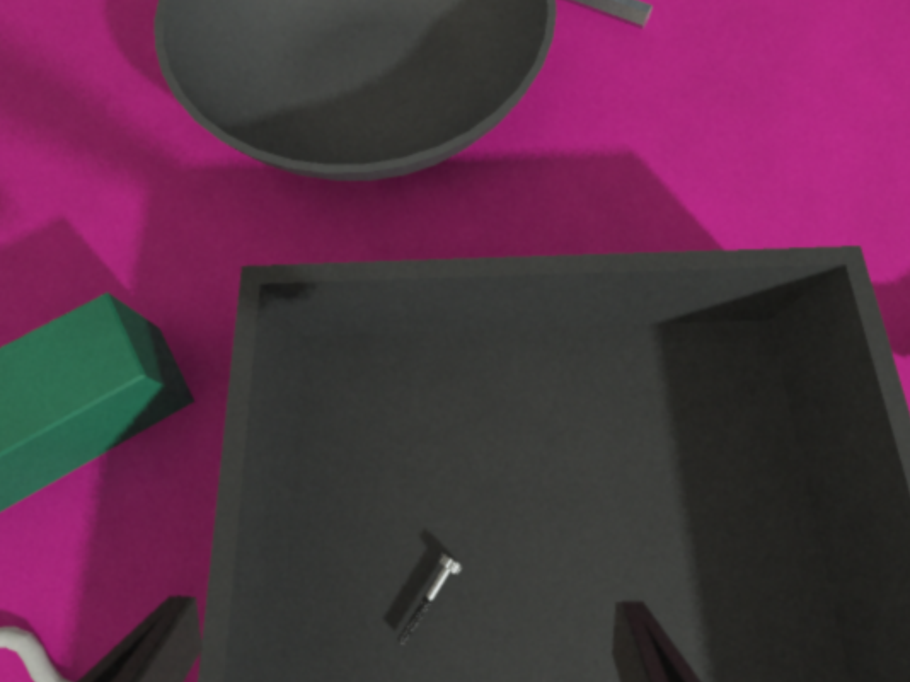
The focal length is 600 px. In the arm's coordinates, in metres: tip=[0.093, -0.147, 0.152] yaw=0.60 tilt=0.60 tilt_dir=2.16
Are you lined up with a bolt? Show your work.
Bolt: at (430, 595)
Going straight down, the gripper lands at: (435, 584)
Error right in the image ≈ -0.001 m
Error up in the image ≈ -0.004 m
Image right, in the arm's axes = (cos(yaw), sin(yaw)) = (cos(0.60), sin(0.60)) = (0.825, 0.565)
Image up, in the arm's axes = (-sin(yaw), cos(yaw)) = (-0.565, 0.825)
Move = error right × image right + error up × image up = -0.001 × (0.825, 0.565) + (-0.004) × (-0.565, 0.825) = (0.001, -0.004) m
Target = tip + move = (0.093, -0.147) + (0.001, -0.004) = (0.094, -0.151) m
Length of the move = √(0.001² + (-0.004)²) = 0.004 m
Lined up (within 0.02 m)? 0.004 < 0.02, so yes
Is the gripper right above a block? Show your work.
Block: at (11, 421)
Going straight down, the gripper lands at: (435, 584)
Error right in the image ≈ -0.116 m
Error up in the image ≈ 0.041 m
Image right, in the arm's axes = (cos(yaw), sin(yaw)) = (cos(0.60), sin(0.60)) = (0.825, 0.565)
Image up, in the arm's axes = (-sin(yaw), cos(yaw)) = (-0.565, 0.825)
Move = error right × image right + error up × image up = -0.116 × (0.825, 0.565) + 0.041 × (-0.565, 0.825) = (-0.119, -0.032) m
Target = tip + move = (0.093, -0.147) + (-0.119, -0.032) = (-0.026, -0.179) m
Length of the move = √((-0.119)² + (-0.032)²) = 0.123 m
Lined up (within 0.02 m)? 0.123 ≥ 0.02, so no
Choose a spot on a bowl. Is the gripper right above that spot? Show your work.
Bowl: at (355, 34)
Going straight down, the gripper lands at: (435, 584)
Error right in the image ≈ -0.039 m
Error up in the image ≈ 0.209 m
Image right, in the arm's axes = (cos(yaw), sin(yaw)) = (cos(0.60), sin(0.60)) = (0.825, 0.565)
Image up, in the arm's axes = (-sin(yaw), cos(yaw)) = (-0.565, 0.825)
Move = error right × image right + error up × image up = -0.039 × (0.825, 0.565) + 0.209 × (-0.565, 0.825) = (-0.150, 0.150) m
Target = tip + move = (0.093, -0.147) + (-0.150, 0.150) = (-0.057, 0.003) m
Length of the move = √((-0.150)² + 0.150²) = 0.212 m
Lined up (within 0.02 m)? 0.212 ≥ 0.02, so no
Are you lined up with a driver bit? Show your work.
Driver bit: at (604, 0)
Going straight down, the gripper lands at: (435, 584)
Error right in the image ≈ 0.066 m
Error up in the image ≈ 0.224 m
Image right, in the arm's axes = (cos(yaw), sin(yaw)) = (cos(0.60), sin(0.60)) = (0.825, 0.565)
Image up, in the arm's axes = (-sin(yaw), cos(yaw)) = (-0.565, 0.825)
Move = error right × image right + error up × image up = 0.066 × (0.825, 0.565) + 0.224 × (-0.565, 0.825) = (-0.072, 0.222) m
Target = tip + move = (0.093, -0.147) + (-0.072, 0.222) = (0.021, 0.075) m
Length of the move = √((-0.072)² + 0.222²) = 0.233 m
Lined up (within 0.02 m)? 0.233 ≥ 0.02, so no
